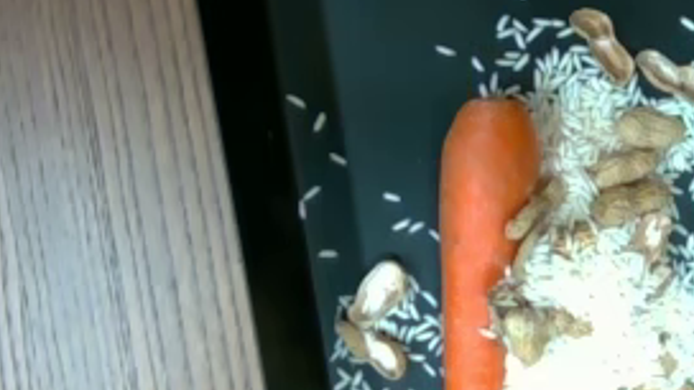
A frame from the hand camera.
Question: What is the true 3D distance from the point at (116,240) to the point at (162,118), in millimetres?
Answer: about 47 millimetres

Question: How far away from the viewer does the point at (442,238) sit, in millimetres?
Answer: about 265 millimetres

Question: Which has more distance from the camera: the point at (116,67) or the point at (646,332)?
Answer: the point at (116,67)

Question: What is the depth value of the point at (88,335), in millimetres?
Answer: about 314 millimetres

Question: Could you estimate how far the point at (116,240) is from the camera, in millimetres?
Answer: about 309 millimetres

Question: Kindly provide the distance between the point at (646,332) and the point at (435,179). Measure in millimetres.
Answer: about 88 millimetres

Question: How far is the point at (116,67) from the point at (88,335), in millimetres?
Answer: about 97 millimetres

